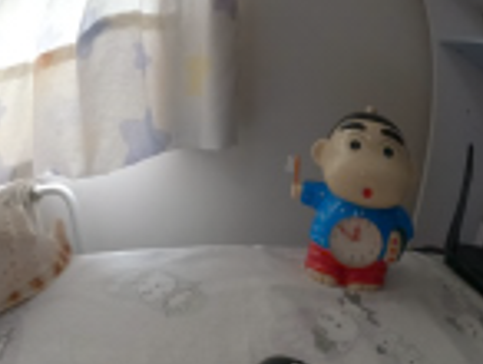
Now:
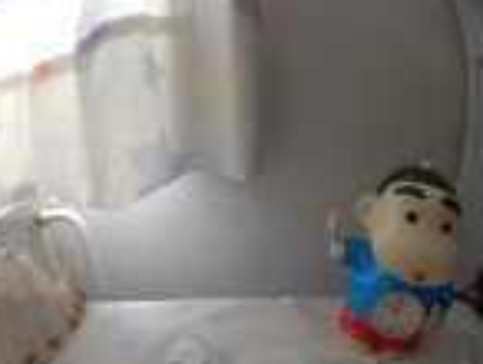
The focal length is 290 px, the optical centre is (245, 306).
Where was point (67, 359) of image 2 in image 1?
[48, 295]
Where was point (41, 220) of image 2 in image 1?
[34, 194]
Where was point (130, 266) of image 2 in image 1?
[114, 241]
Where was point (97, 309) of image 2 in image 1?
[80, 259]
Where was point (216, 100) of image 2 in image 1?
[196, 83]
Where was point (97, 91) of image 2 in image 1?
[94, 73]
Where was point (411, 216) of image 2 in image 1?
[355, 144]
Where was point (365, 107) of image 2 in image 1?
[331, 89]
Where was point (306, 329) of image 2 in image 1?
[272, 267]
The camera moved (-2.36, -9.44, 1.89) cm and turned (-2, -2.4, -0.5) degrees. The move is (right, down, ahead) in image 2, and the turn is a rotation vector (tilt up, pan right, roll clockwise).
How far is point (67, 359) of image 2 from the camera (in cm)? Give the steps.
Same point in image 1: (48, 295)
Lens distortion: too large to triangulate
Depth by eye ~ 31.3 cm
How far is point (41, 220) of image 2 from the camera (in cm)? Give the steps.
Same point in image 1: (34, 194)
Lens distortion: too large to triangulate
Depth by eye ~ 48.7 cm
